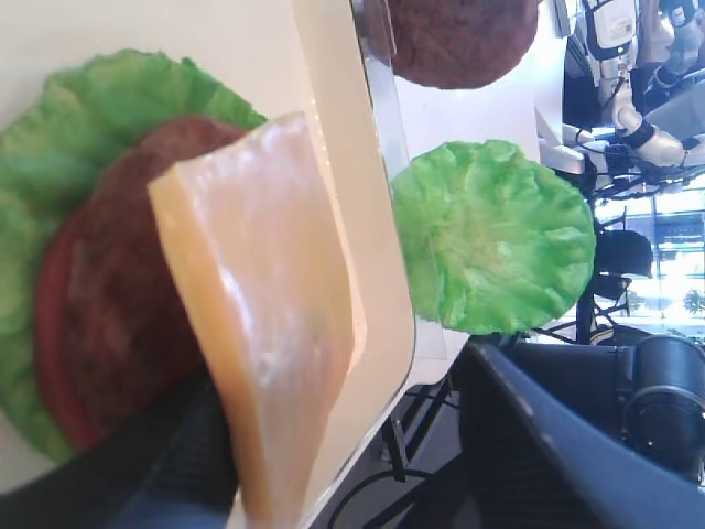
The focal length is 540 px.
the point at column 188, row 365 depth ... 12.4 cm
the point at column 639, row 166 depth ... 140.3 cm
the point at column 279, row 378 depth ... 10.7 cm
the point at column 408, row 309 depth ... 27.8 cm
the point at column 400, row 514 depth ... 42.0 cm
